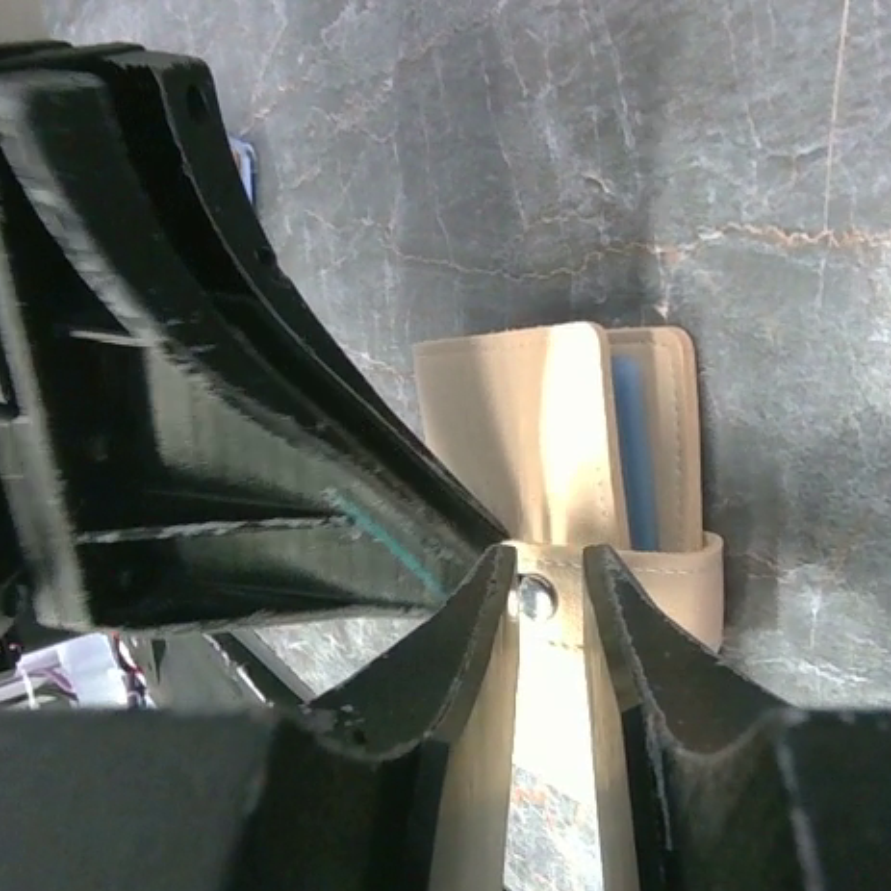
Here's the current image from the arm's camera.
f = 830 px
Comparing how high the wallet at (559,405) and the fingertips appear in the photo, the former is higher.
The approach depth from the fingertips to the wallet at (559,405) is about 30 millimeters.
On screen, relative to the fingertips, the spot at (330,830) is lower.
